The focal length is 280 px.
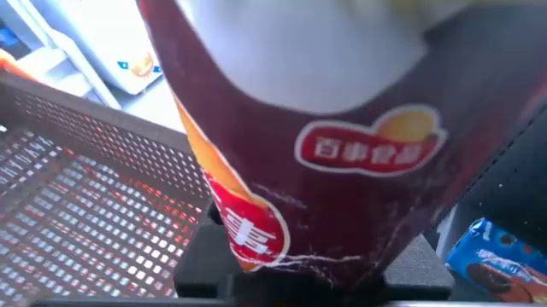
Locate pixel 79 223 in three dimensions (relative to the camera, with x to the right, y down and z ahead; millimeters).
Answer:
(-188, 64, 272)

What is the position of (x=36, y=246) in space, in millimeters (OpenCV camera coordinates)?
(-223, 84, 262)

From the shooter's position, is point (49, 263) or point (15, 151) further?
point (15, 151)

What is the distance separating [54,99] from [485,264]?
1.416ft

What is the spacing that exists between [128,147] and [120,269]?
10.9cm

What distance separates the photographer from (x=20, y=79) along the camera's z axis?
0.298 m

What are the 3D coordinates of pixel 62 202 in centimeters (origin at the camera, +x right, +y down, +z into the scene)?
(-21.7, 4.7, 28.7)

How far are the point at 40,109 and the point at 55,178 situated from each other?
0.075 metres

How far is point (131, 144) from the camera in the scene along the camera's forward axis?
257 millimetres

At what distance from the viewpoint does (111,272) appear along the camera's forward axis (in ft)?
0.795

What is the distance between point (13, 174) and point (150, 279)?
0.728ft

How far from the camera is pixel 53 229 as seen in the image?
0.886 feet

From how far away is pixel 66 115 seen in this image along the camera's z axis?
27.7cm

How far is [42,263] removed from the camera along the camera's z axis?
9.90 inches

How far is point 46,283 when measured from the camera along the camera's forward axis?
0.241 meters

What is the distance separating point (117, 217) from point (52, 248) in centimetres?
6.1

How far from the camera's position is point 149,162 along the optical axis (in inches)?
10.34

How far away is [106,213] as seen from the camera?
0.904 feet

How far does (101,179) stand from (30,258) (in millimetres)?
91

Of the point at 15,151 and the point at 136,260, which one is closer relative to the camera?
the point at 136,260
